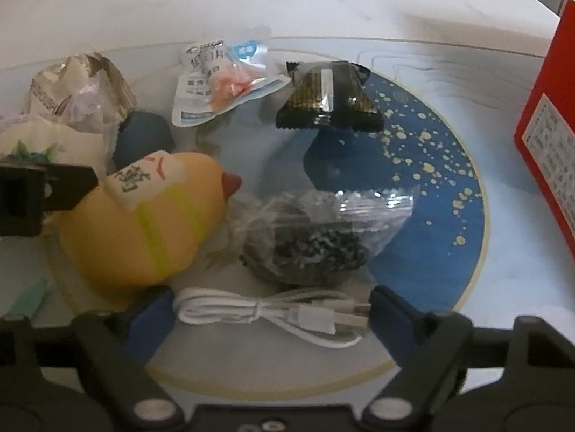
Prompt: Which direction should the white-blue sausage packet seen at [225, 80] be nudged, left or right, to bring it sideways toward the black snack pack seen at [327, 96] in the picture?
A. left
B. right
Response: B

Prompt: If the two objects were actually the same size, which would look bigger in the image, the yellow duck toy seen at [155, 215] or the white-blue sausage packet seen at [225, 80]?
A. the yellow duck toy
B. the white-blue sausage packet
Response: A

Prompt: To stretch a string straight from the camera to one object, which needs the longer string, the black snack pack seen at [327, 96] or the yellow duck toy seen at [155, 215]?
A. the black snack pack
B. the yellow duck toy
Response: A

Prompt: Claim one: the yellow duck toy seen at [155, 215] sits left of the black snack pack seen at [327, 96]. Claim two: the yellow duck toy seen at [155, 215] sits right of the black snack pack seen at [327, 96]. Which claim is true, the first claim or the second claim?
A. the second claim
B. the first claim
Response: B

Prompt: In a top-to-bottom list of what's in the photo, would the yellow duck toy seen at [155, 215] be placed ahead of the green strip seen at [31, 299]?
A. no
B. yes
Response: B

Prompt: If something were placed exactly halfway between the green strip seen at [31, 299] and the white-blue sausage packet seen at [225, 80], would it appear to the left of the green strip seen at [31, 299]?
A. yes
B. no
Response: B

